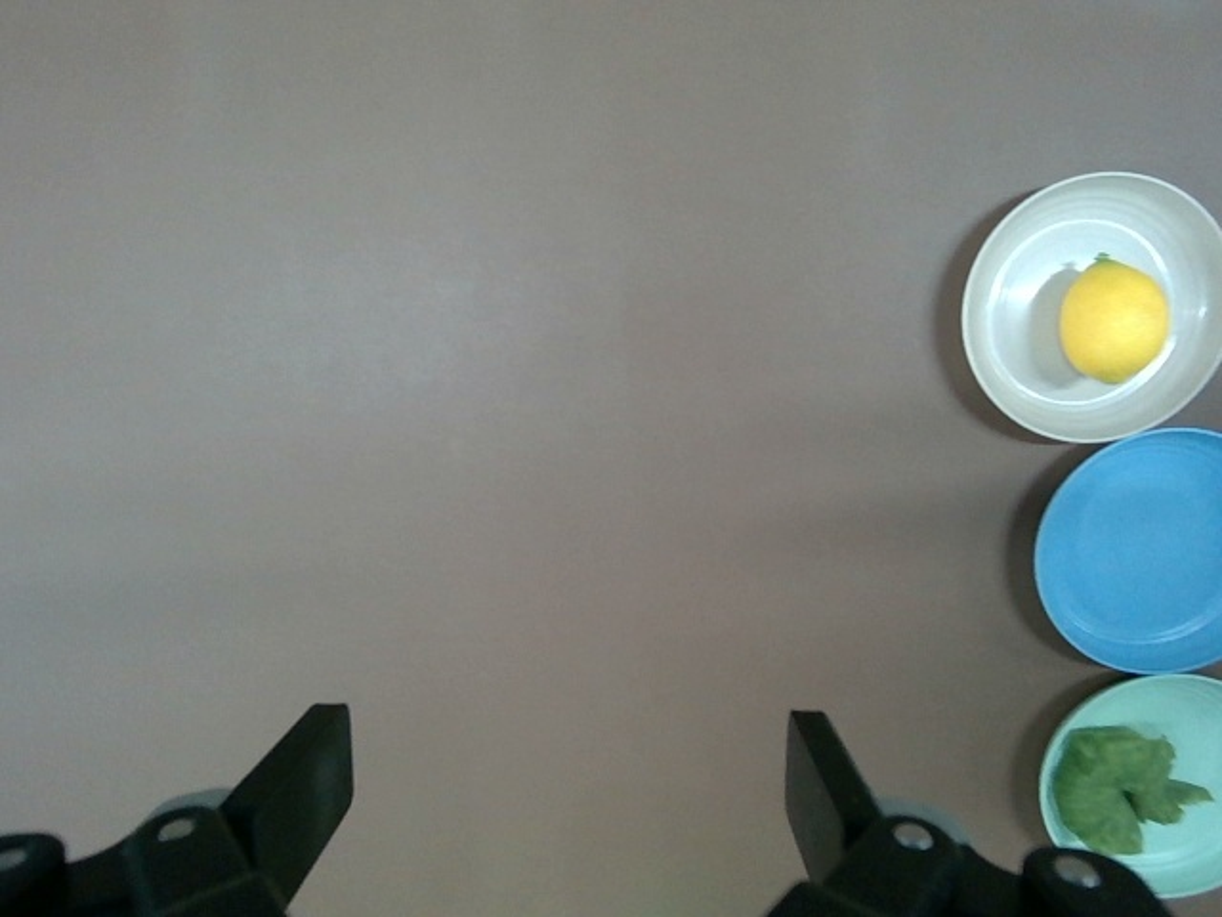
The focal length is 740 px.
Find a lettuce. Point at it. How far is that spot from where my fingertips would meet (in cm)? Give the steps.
Where the fingertips would meet: at (570, 746), depth: about 16.4 cm
Lettuce: at (1123, 784), depth: about 60.1 cm
Ahead = object depth - fingertip depth = 60.1 - 16.4 = 43.7 cm
Right of the fingertips: about 42.5 cm
Down from the fingertips: about 19.8 cm
Straight-line distance = sqrt(ahead^2 + right^2 + down^2) = sqrt(43.7^2 + 42.5^2 + 19.8^2) = 64.1 cm
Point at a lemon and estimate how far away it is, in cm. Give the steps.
Position in the image: (1112, 319)
Opposite edges: (1073, 282), (1152, 362)
Size in pixels = sqrt((1152 - 1073)^2 + (362 - 282)^2) = 112 px
Physical size: about 7.8 cm
Distance from the camera = focal length * physical size / size in pixels = 740 * 7.8 / 112 = 51.5 cm
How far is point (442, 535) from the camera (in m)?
0.623
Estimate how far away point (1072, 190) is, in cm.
54.2
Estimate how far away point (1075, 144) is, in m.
0.556
